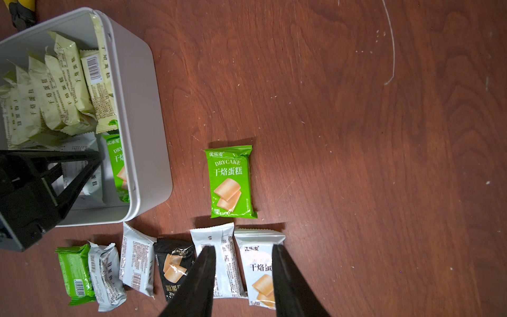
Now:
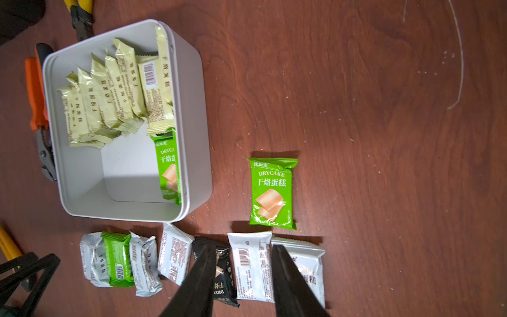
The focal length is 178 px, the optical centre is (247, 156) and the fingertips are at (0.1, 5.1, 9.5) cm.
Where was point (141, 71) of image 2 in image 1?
[85, 65]
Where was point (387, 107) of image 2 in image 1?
[331, 87]
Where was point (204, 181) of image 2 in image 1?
[161, 177]
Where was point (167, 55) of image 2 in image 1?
[104, 44]
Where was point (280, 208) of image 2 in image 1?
[239, 197]
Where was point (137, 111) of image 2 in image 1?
[81, 107]
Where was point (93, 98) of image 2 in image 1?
[33, 99]
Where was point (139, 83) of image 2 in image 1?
[82, 78]
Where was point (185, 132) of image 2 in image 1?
[131, 124]
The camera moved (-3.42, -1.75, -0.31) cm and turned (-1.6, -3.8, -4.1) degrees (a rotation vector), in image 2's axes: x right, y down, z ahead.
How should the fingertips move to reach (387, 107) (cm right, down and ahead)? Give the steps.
Match in image 1: (331, 87)
Lens distortion: small
Corrected for the turn = (331, 87) rotated by (1.6, 3.8, 4.1) degrees = (352, 86)
Shift in x = 352 − 387 = -35 px
Pixels from centre = 352 − 247 = 105 px
Depth = (focal length × move right − pixels from centre × move ahead) / shift = (178 × (-3.42) − 105 × (-0.31)) / (-35) = (-608.76 − (-32.55)) / (-35) = -576.21 / (-35) = 16.5 cm
Right of the camera ≈ 13.1 cm
Down from the camera ≈ -4.3 cm
Offset = (right, down, depth) − fingertips = (13.1, -4.3, 16.5) − (0.1, 5.1, 9.5) = (13.0, -9.4, 7.0) cm
Between the fingers? no
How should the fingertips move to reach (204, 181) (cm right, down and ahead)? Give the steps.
Match in image 1: (161, 177)
Lens distortion: small
Corrected for the turn = (161, 177) rotated by (1.6, 3.8, 4.1) degrees = (174, 166)
Shift in x = 174 − 204 = -30 px
Pixels from centre = 174 − 247 = -73 px
Depth = (focal length × move right − pixels from centre × move ahead) / shift = (178 × (-3.42) − (-73) × (-0.31)) / (-30) = (-608.76 − 22.63) / (-30) = -631.39 / (-30) = 21.0 cm
Right of the camera ≈ -5.0 cm
Down from the camera ≈ 2.7 cm
Offset = (right, down, depth) − fingertips = (-5.0, 2.7, 21.0) − (0.1, 5.1, 9.5) = (-5.1, -2.4, 11.5) cm
Between the fingers? no
